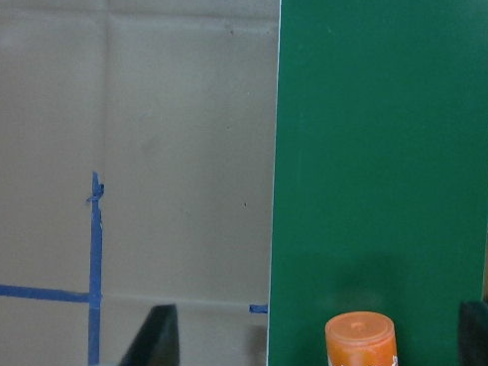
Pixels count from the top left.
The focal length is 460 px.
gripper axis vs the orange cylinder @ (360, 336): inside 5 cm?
No
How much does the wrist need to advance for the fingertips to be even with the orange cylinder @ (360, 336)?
4.7 in
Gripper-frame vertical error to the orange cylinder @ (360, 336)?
Down: 2.7 in
